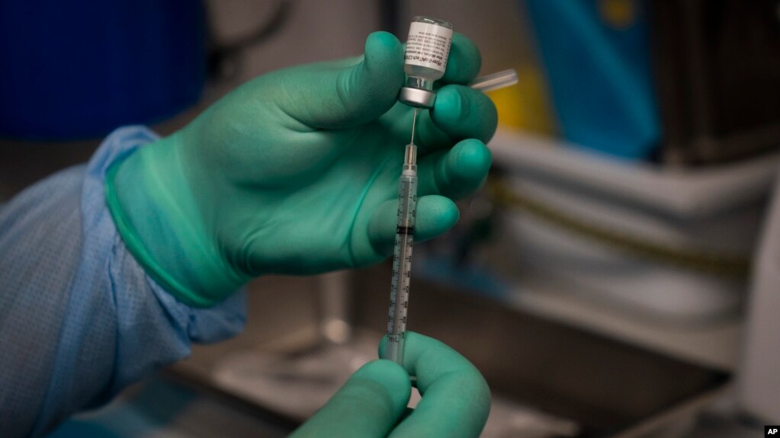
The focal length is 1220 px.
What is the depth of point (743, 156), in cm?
78.5
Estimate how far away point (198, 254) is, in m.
0.565
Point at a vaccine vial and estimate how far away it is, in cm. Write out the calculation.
Location: (425, 60)
Edges: (415, 106), (434, 19)
Apparent size = sqrt((434 - 415)^2 + (106 - 19)^2) = 89 px
Physical size: about 3.5 cm
Distance from the camera = focal length * physical size / apparent size = 1220 * 3.5 / 89 = 48.0 cm
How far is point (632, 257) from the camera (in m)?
0.805
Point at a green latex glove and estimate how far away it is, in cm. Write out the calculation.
Location: (300, 172)
Edges: (122, 234), (493, 107)
Apparent size = sqrt((493 - 122)^2 + (234 - 107)^2) = 392 px
Physical size: about 17.7 cm
Distance from the camera = focal length * physical size / apparent size = 1220 * 17.7 / 392 = 55.1 cm
